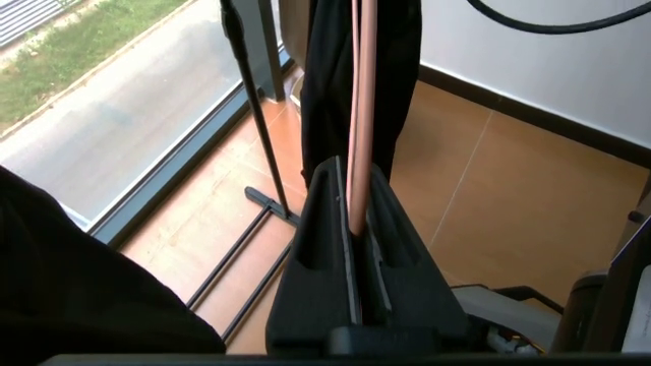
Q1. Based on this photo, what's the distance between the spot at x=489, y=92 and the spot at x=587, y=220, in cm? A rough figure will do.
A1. About 59 centimeters.

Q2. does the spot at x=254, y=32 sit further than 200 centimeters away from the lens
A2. No

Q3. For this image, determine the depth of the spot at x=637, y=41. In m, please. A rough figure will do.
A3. That's 0.96 meters.

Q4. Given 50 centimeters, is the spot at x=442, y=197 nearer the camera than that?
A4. No

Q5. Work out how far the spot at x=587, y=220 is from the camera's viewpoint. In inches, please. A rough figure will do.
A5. Somewhere near 45 inches.

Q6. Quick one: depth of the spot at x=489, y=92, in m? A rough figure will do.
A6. Around 1.34 meters.

